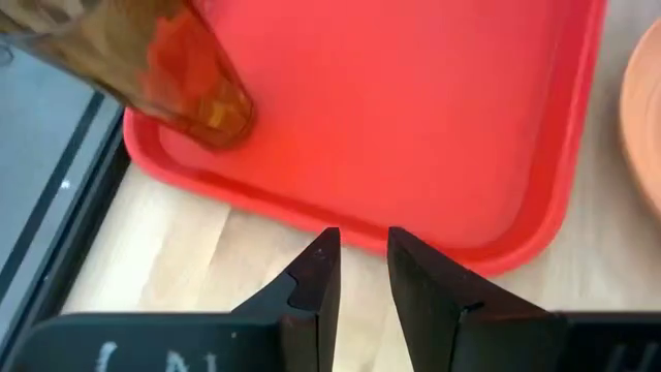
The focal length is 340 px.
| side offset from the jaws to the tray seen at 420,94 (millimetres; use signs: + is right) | +60 |
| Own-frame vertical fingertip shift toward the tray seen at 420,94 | up |
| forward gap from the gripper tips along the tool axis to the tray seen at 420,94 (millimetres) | 181 |
